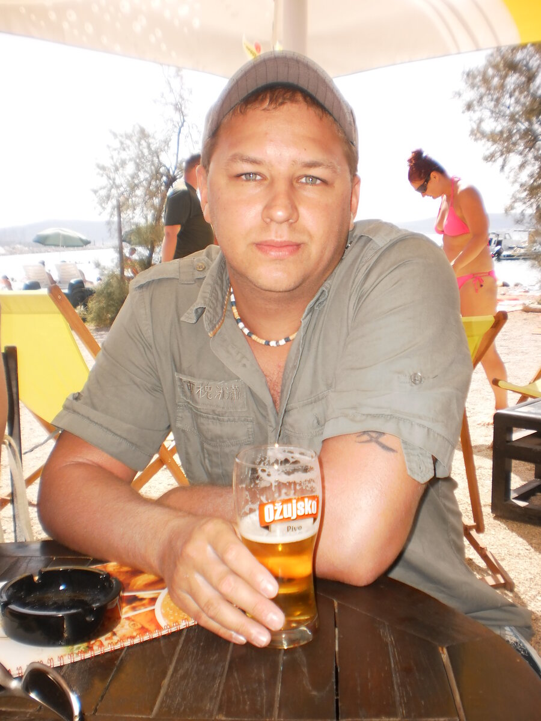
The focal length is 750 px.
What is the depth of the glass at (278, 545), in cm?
65.1
